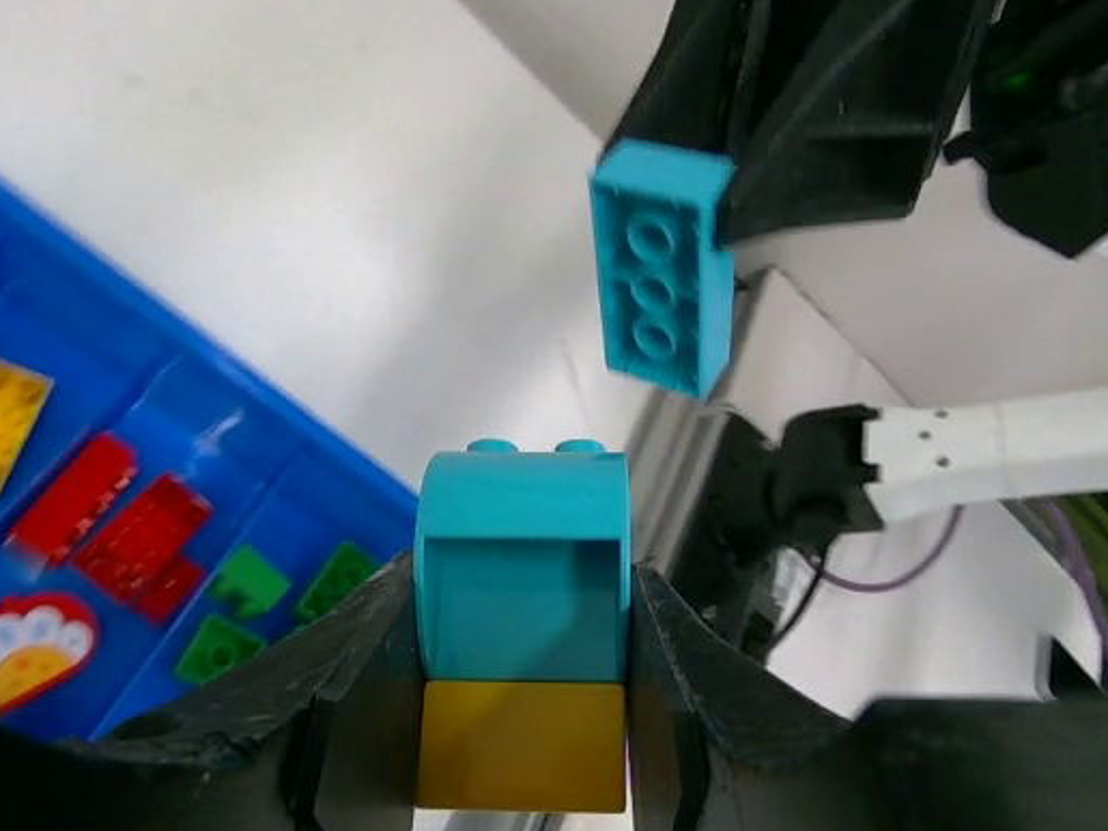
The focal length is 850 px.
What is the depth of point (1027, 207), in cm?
32.0
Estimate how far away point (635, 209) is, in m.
0.207
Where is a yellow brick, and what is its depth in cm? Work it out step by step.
Pixel: (506, 745)
Opposite edges: (423, 745), (623, 748)
Apparent span = sqrt((623 - 423)^2 + (748 - 745)^2) = 200 px
True span: about 3.0 cm
Distance from the camera = focal length * true span / apparent span = 850 * 3.0 / 200 = 12.8 cm
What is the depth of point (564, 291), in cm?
66.0
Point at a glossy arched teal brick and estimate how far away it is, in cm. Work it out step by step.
Pixel: (521, 541)
Opposite edges: (522, 453), (522, 679)
Apparent span = 679 - 453 = 226 px
True span: about 3.5 cm
Distance from the camera = focal length * true span / apparent span = 850 * 3.5 / 226 = 13.2 cm
